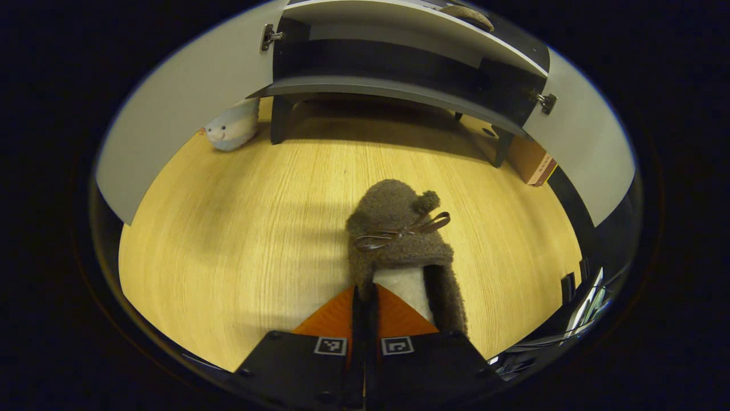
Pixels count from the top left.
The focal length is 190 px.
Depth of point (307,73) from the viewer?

0.244 m

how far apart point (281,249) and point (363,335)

0.142 m

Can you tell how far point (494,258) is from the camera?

0.208 m

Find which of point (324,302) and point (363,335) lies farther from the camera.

point (324,302)

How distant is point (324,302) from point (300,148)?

0.270 m

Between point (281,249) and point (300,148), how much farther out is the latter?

0.106 m

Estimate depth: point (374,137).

0.332 m

